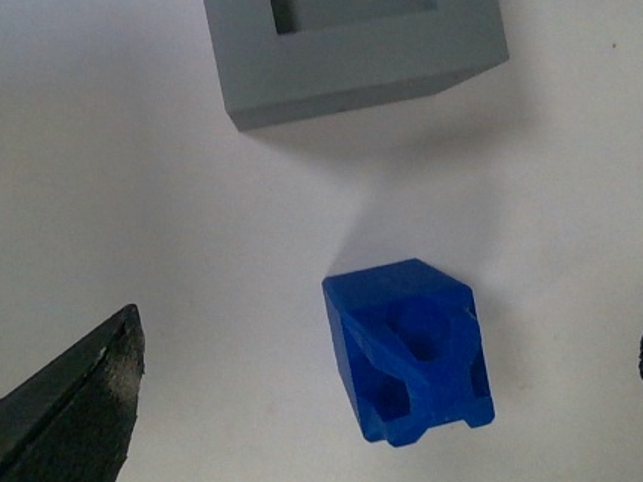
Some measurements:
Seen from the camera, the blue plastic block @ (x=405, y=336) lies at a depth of 19.6 centimetres.
